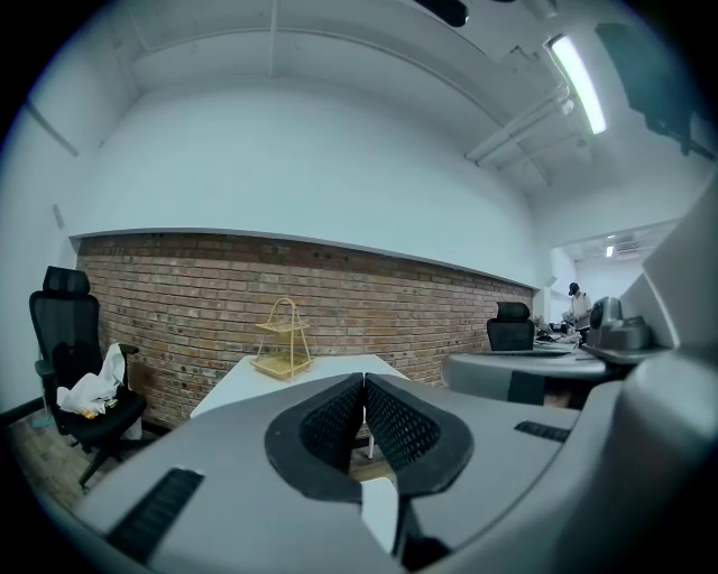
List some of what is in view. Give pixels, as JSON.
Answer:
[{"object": "yellow wire basket stand", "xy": [281, 335]}, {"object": "black office chair", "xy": [67, 360]}]

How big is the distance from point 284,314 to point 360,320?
0.466 metres

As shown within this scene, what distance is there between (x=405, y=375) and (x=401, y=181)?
1.426 metres

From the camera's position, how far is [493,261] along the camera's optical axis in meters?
1.418

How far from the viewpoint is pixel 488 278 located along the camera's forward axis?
1.560 m

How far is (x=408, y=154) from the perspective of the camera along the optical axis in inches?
45.29

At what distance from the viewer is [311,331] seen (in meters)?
0.971

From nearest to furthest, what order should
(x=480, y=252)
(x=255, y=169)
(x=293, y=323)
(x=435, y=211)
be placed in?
(x=293, y=323)
(x=255, y=169)
(x=435, y=211)
(x=480, y=252)

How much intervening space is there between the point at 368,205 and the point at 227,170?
0.894 metres

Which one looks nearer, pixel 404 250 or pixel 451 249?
pixel 404 250

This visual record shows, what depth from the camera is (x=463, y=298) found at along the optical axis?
140.3 centimetres

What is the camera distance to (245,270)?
0.866 m

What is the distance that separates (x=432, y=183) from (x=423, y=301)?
0.970 metres

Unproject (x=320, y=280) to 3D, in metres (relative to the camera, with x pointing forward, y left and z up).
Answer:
(1.006, 0.251, 0.057)

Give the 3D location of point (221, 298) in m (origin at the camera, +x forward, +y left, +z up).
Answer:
(0.812, 0.802, -0.049)

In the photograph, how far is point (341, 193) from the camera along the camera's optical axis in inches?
37.28

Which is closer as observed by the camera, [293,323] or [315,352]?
[293,323]

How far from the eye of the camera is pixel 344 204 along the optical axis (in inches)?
37.39
